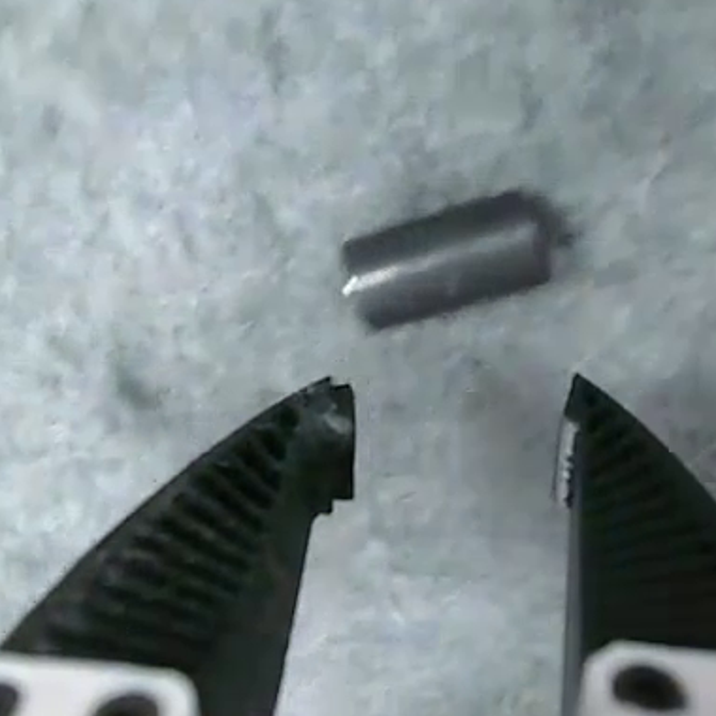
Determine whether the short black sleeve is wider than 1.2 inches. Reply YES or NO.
NO.
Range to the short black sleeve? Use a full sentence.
The distance between the camera and the short black sleeve comes out to 6.1 inches.
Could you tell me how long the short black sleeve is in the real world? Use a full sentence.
Measured end to end, the short black sleeve is approximately 1.7 inches.
